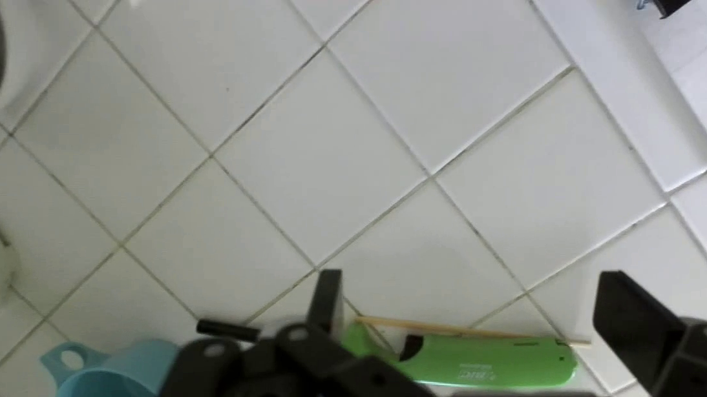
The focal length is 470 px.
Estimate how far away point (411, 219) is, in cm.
33.5
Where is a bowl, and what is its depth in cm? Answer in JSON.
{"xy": [15, 67], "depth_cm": 32.3}
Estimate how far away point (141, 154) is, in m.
0.344
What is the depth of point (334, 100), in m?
0.313
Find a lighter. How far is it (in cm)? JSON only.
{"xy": [512, 361], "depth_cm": 34.3}
